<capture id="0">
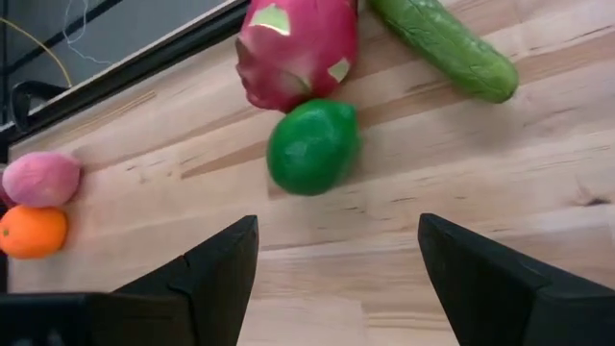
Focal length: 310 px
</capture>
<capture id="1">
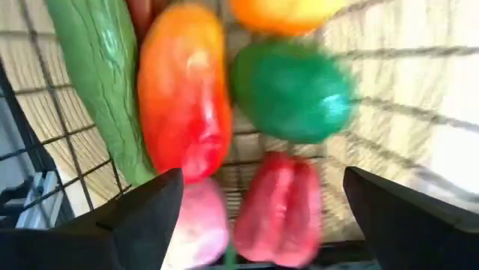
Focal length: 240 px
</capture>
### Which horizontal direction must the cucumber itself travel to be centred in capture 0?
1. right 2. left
2. left

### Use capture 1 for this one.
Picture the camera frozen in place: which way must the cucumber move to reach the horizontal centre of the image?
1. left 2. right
2. right

